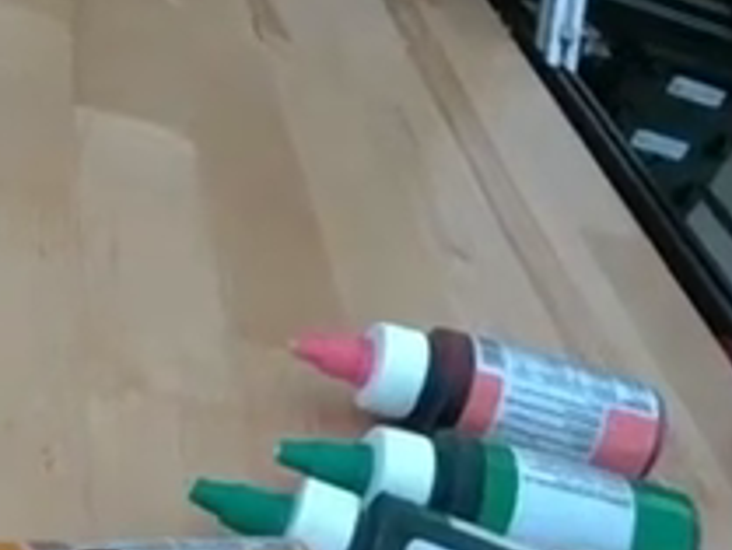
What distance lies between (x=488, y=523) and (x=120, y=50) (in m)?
0.296

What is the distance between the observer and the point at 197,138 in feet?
1.532

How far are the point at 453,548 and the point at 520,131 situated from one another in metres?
0.370

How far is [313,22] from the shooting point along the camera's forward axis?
0.628 metres

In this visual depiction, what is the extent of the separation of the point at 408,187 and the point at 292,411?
0.183m

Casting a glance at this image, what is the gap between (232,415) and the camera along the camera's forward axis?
1.102 ft

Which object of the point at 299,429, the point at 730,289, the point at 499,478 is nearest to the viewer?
the point at 499,478

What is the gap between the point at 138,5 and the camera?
1.815 feet

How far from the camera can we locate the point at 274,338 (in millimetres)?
376

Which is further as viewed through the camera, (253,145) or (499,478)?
(253,145)

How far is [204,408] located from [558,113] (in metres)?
0.390

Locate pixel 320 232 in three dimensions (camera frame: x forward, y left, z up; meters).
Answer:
(0.446, 0.019, 0.016)

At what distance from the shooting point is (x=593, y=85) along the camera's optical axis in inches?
33.35

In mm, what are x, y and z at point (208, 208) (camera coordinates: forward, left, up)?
(427, 60, 25)

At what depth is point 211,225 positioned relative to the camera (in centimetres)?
41.8

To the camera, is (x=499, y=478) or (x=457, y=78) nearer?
(x=499, y=478)

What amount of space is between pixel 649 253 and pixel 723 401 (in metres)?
0.105

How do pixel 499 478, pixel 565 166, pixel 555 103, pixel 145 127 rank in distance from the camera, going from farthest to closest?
pixel 555 103, pixel 565 166, pixel 145 127, pixel 499 478

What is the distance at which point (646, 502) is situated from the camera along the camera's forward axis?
12.70 inches

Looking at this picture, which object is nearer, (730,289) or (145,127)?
(145,127)

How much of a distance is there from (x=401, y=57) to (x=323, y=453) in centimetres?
37.0

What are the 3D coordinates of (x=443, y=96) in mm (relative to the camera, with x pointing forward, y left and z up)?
(615, -38, 92)

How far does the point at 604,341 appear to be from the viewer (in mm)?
470
